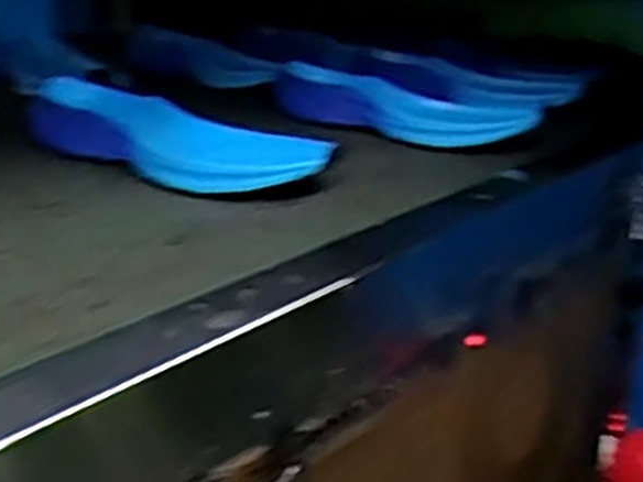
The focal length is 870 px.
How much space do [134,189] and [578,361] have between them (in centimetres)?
46.8

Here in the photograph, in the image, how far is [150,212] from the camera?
0.553 m

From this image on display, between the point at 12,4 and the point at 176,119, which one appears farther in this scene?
the point at 12,4

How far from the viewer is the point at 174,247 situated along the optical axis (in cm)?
49.7

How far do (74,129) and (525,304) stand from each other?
1.250 feet

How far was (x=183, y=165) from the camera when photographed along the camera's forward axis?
0.598 metres

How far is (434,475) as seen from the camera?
627mm

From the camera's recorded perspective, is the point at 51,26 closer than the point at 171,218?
No

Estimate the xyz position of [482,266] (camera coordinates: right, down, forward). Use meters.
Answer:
(0.121, 0.019, 0.659)

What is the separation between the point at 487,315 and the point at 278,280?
26.0cm

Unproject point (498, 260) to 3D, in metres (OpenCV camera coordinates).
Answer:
(0.136, 0.015, 0.674)

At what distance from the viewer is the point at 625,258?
86.7 centimetres

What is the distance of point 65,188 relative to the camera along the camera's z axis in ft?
1.930

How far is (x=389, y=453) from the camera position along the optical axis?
0.603m

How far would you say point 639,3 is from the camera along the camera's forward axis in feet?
2.675

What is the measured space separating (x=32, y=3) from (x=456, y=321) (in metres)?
1.037

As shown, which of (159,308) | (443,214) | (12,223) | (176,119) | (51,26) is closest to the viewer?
(159,308)

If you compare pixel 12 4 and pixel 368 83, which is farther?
pixel 12 4

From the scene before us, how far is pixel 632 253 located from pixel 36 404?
67.5 centimetres

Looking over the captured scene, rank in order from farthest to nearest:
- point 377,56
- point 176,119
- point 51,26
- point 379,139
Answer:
1. point 51,26
2. point 377,56
3. point 379,139
4. point 176,119

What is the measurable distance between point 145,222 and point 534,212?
0.323 m

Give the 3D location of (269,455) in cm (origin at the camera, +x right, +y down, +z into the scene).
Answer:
(-2.6, 10.8, 44.1)

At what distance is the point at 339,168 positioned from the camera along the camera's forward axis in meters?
0.635
